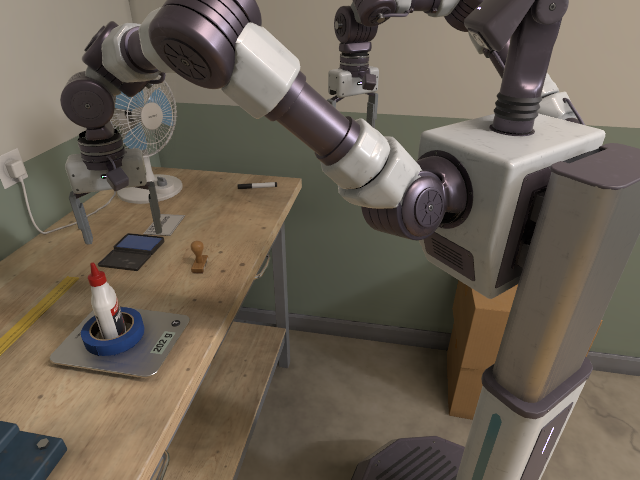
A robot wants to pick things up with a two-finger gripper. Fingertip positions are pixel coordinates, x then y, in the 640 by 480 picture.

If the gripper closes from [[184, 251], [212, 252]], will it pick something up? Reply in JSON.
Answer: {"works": true}

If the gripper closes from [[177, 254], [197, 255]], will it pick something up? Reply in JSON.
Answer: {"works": false, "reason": "finger_hits_object"}

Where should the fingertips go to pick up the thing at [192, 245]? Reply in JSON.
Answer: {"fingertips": [[188, 251], [209, 251]]}

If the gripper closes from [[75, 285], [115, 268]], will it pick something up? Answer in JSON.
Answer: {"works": true}

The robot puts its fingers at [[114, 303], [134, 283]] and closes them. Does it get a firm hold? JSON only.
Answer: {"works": false, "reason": "slips"}

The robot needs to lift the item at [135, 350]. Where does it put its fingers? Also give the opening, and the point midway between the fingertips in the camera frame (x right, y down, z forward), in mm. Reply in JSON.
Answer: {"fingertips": [[84, 288], [109, 267]], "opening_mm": 65, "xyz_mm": [-408, 69, 807]}

